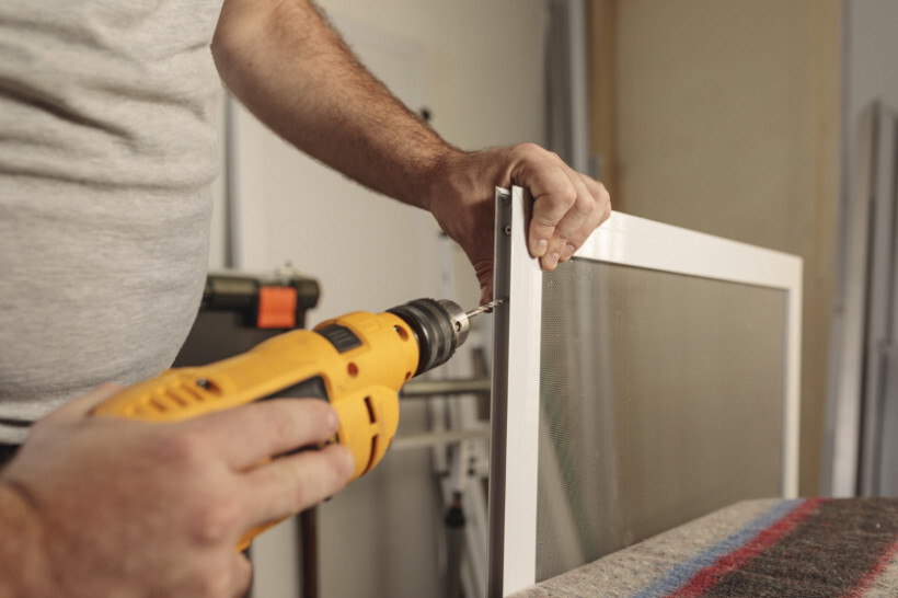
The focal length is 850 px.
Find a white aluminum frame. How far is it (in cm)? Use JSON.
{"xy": [525, 355], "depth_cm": 67.8}
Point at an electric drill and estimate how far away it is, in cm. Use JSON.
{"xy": [317, 371], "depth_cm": 56.0}
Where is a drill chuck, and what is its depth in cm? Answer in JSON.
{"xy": [435, 329], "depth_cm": 65.6}
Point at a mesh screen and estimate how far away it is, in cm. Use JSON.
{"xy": [651, 405], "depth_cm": 84.9}
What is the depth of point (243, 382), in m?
0.53
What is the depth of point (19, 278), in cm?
57.8
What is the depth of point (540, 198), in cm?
68.4
